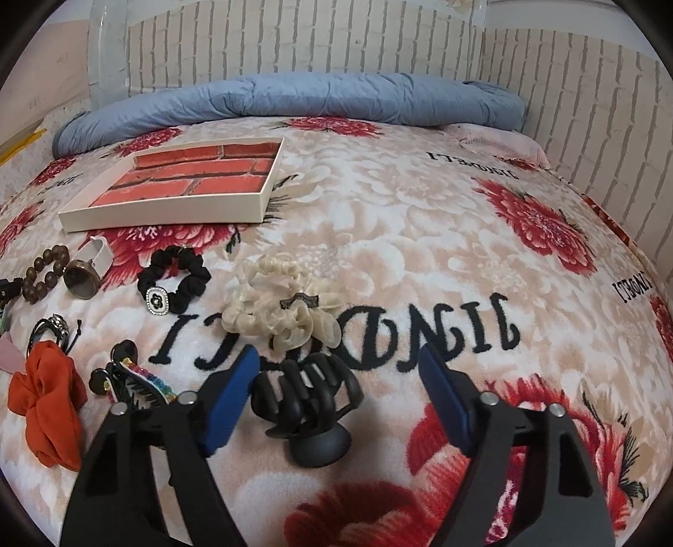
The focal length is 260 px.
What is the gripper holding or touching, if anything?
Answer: The gripper is open and doesn't appear to be holding anything.
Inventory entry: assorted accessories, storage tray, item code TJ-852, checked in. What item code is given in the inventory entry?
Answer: TJ-852
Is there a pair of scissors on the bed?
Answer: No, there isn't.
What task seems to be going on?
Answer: Picking up or sorting hair accessories
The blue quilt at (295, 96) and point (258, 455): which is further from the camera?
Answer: blue quilt at (295, 96)
